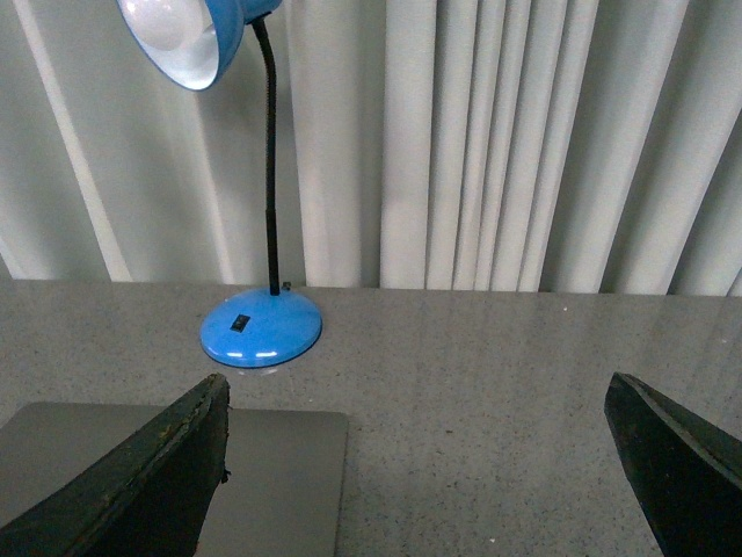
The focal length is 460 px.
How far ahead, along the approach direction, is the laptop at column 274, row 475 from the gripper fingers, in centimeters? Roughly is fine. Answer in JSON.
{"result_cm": 17}
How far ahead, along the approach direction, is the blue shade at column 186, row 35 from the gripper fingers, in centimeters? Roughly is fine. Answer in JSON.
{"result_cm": 33}
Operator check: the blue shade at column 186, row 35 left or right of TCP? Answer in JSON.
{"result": "left"}
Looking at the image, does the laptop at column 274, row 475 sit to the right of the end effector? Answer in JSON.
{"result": false}
